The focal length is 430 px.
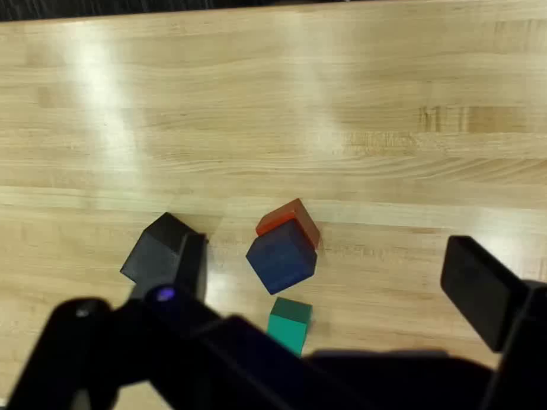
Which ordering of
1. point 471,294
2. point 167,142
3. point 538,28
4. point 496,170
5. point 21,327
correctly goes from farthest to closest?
point 21,327 → point 167,142 → point 496,170 → point 538,28 → point 471,294

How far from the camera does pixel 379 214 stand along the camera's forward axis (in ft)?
1.638

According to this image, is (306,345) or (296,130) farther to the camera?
(306,345)

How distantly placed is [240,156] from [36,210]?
0.305 m

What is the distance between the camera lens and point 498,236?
484mm

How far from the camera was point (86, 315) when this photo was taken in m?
0.100

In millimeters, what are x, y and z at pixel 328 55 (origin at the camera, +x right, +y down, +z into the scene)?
(57, -158, 461)

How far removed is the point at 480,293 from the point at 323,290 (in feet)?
1.334

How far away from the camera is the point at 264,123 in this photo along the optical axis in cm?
49.3

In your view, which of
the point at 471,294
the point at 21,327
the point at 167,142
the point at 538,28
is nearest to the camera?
the point at 471,294

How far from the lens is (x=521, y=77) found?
437mm

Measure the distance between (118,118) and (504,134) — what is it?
0.428m

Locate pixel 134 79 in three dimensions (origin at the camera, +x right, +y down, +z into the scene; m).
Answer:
(-0.164, -0.149, 0.505)

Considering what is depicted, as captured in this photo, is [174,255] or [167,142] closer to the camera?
[174,255]

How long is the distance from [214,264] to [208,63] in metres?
0.246

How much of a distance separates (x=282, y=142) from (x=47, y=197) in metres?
0.332

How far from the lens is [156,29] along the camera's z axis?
0.485m

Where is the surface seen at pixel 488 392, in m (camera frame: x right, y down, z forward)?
(0.036, 0.032, 0.077)

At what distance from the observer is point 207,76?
0.489 m

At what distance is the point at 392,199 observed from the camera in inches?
19.34

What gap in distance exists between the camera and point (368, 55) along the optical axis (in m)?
0.455

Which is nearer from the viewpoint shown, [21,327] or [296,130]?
[296,130]

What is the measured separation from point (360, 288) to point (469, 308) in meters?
0.390
